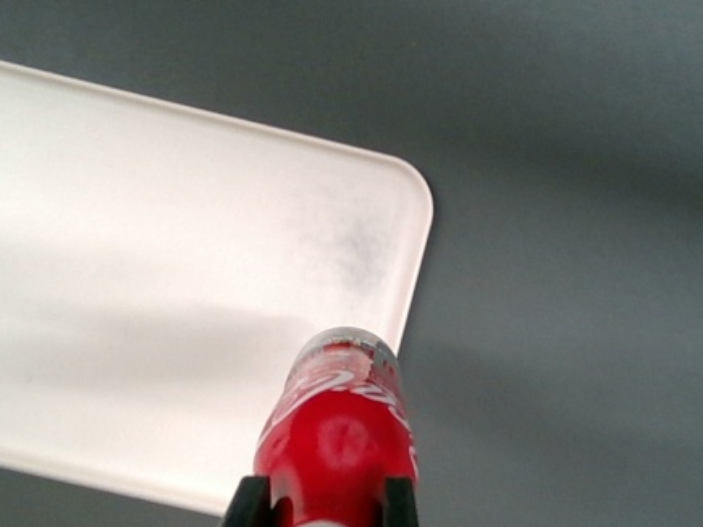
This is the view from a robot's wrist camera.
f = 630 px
Please determine how far apart pixel (285,495) and the flat cream-white rectangular tray at (75,282) are.
Answer:
About 326 millimeters
Can you tell how far the flat cream-white rectangular tray at (75,282) is from the camera?
Answer:
About 424 millimeters
Could you estimate how far pixel (668,477) is from the camera?
Answer:
About 440 millimeters
I want to know how far pixel (112,361) is from pixel (697,375).
Answer:
About 411 millimeters
Is pixel (601,104) set back farther from the camera than pixel (285,495)?
Answer:
Yes
I'd like to know the distance between pixel (306,358) and pixel (451,435).
Answer:
About 218 millimeters
Let me know the depth of pixel (697,375).
Answer:
About 432 millimeters
